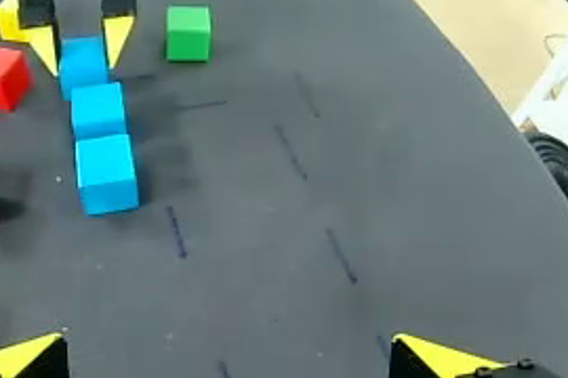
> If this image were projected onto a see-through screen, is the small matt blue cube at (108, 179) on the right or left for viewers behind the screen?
right
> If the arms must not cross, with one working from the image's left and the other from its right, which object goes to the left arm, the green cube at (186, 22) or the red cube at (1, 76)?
the red cube
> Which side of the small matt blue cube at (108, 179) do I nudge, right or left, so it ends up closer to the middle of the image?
left
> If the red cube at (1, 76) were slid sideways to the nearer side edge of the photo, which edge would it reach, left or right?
left
